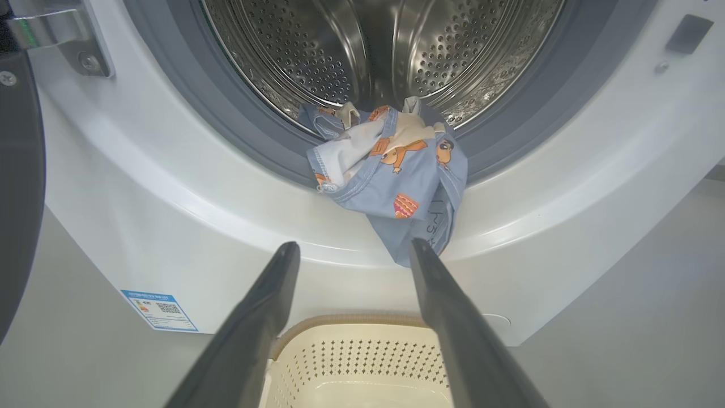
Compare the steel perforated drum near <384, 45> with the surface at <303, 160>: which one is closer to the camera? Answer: surface at <303, 160>
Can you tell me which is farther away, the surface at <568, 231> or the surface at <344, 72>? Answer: surface at <344, 72>
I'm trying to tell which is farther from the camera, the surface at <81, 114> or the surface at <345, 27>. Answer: surface at <345, 27>
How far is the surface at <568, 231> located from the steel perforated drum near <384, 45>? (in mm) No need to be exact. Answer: 425
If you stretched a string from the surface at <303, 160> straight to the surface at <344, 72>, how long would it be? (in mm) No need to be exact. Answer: 388
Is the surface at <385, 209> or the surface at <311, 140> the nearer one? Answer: surface at <385, 209>
